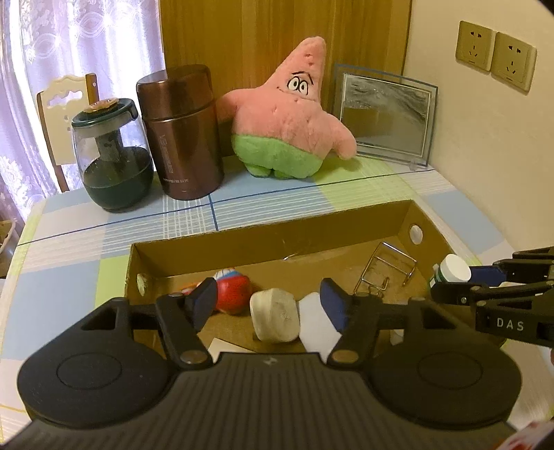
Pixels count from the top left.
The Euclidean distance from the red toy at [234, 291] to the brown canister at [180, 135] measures 22 cm.
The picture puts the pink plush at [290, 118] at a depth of 34 cm.
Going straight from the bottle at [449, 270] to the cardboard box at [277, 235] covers 18 cm.
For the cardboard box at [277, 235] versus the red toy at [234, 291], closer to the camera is the red toy.
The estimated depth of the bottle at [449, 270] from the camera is 17 cm.
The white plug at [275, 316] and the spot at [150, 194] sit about 30 cm from each other.
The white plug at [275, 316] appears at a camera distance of 21 cm.
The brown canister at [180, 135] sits 32 cm from the camera.
